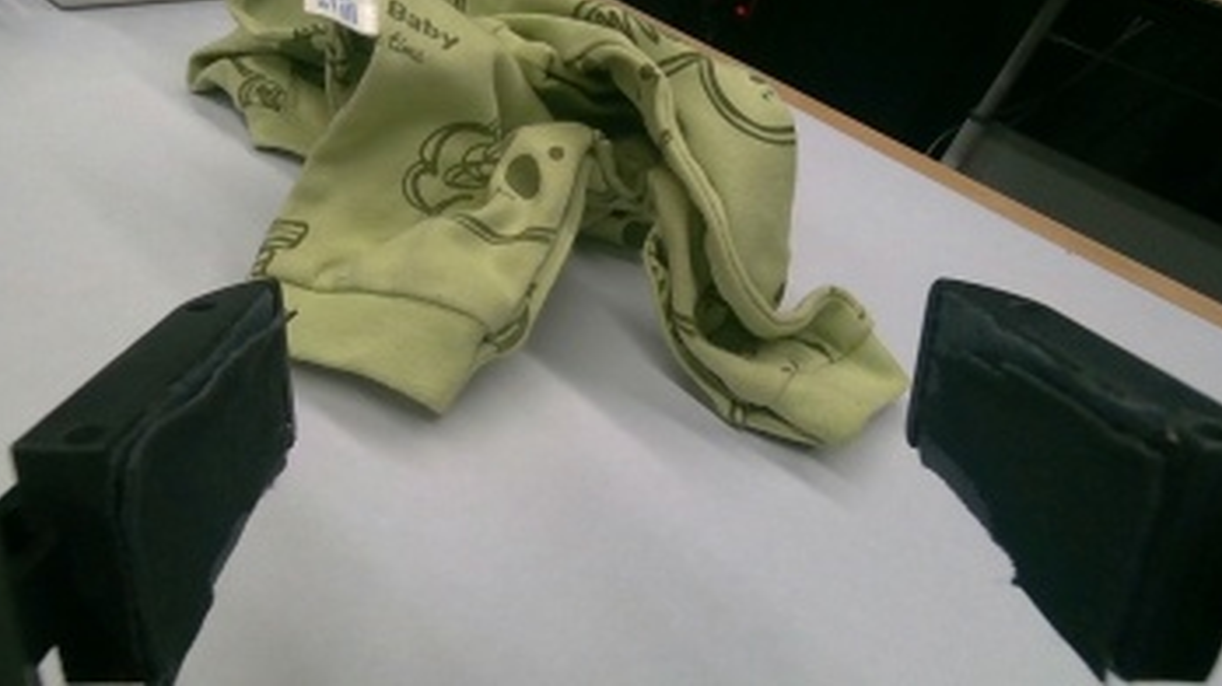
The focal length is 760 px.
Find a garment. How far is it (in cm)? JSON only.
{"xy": [505, 127], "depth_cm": 22.7}
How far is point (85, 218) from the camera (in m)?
0.219
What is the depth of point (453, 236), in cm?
20.0
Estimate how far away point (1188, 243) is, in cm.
144.2
